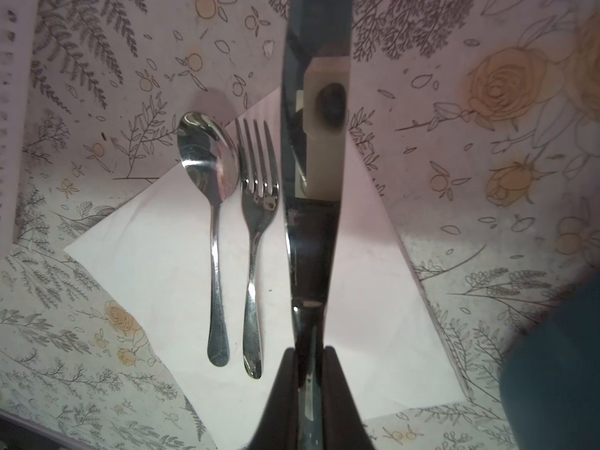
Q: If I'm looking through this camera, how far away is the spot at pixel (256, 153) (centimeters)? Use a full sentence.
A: Along the camera's viewing axis, the spot at pixel (256, 153) is 13.9 cm out.
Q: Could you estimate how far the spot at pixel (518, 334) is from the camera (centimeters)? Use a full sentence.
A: The distance between the lens and the spot at pixel (518, 334) is 13.0 cm.
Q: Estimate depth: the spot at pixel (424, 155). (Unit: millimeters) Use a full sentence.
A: Measured from the camera, the spot at pixel (424, 155) is 117 mm away.
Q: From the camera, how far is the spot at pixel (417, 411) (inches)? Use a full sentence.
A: Relative to the camera, the spot at pixel (417, 411) sits at a depth of 6.3 in.
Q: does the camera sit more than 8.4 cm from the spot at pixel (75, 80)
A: yes
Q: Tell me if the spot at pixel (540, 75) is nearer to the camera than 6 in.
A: yes
